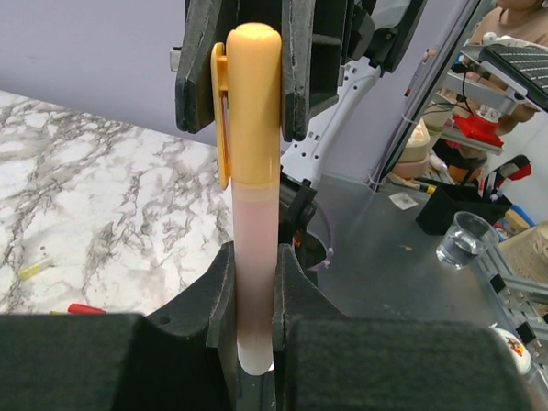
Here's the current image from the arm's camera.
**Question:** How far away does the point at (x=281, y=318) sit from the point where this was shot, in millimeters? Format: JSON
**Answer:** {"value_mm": 75}

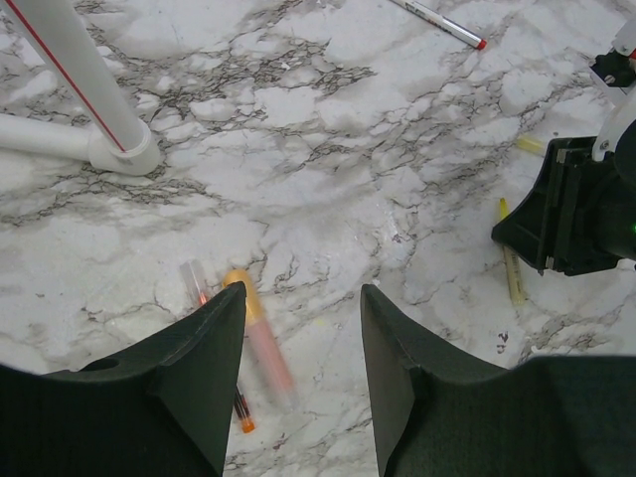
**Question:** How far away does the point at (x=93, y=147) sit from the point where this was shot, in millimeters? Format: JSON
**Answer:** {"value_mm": 292}

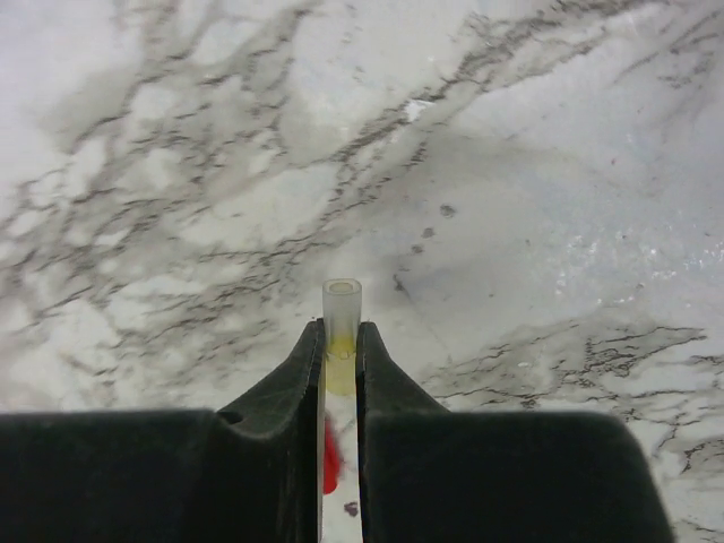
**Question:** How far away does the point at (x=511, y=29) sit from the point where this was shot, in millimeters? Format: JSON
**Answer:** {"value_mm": 142}

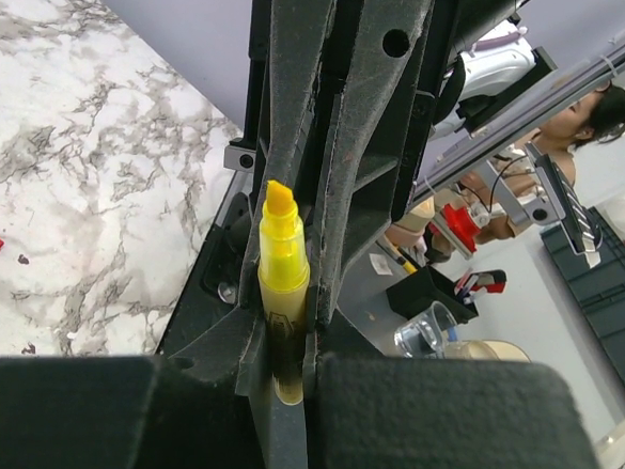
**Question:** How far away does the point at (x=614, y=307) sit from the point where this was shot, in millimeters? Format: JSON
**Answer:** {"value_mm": 2091}

